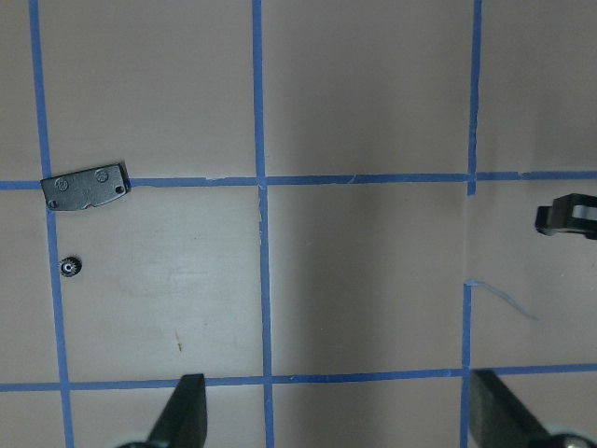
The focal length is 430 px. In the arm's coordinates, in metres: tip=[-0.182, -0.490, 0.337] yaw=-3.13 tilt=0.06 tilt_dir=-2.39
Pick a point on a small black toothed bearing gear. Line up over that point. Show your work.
Small black toothed bearing gear: at (71, 263)
Going straight down, the gripper lands at: (301, 253)
Gap right in the picture: about -0.259 m
Gap up in the picture: about -0.002 m
Picture right, in the arm's axes = (cos(yaw), sin(yaw)) = (cos(-3.13), sin(-3.13)) = (-1.000, -0.012)
Picture up, in the arm's axes = (-sin(yaw), cos(yaw)) = (0.012, -1.000)
Move = gap right * picture right + gap up * picture up = -0.259 * (-1.000, -0.012) + (-0.002) * (0.012, -1.000) = (0.259, 0.005) m
Goal = tip + move = (-0.182, -0.490) + (0.259, 0.005) = (0.077, -0.485) m
Distance to move = sqrt(0.259^2 + 0.005^2) = 0.259 m
Lined up to begin with (within 0.02 m)? 0.259 >= 0.02, so no
